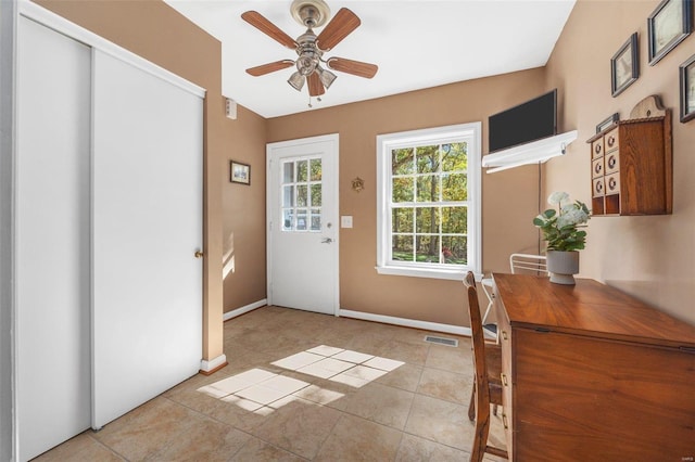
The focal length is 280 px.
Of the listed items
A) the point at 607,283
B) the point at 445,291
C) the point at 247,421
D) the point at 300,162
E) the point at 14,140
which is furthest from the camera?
the point at 300,162

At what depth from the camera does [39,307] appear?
4.71ft

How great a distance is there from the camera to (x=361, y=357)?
255 centimetres

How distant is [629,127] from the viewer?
1077 millimetres

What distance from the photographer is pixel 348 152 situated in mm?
3516

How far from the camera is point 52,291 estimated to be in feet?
4.88

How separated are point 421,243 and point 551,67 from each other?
2.00 m

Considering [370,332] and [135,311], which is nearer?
[135,311]

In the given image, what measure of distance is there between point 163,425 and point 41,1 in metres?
2.31

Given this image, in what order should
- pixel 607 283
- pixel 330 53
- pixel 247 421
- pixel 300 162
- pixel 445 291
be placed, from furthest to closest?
pixel 300 162 → pixel 445 291 → pixel 330 53 → pixel 247 421 → pixel 607 283

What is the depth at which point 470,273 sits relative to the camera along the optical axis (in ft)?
4.56

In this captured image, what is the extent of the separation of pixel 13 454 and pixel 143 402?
1791mm

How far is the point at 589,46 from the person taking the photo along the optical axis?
172 centimetres

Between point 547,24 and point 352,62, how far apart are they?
1522 millimetres

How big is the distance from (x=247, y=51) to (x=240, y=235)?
80.7 inches

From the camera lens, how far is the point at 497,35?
2258 millimetres

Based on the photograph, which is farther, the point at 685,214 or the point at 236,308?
the point at 236,308

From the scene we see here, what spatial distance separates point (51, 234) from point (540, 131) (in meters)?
3.28

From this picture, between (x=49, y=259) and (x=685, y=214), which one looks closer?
(x=685, y=214)

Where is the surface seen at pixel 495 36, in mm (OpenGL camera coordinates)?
(1182, 1554, -2271)

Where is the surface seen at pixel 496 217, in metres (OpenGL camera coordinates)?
(1.50, 0.14, -2.86)

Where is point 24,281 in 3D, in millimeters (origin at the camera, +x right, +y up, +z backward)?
(-1556, -243, -1372)

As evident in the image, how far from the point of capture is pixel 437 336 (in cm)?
296
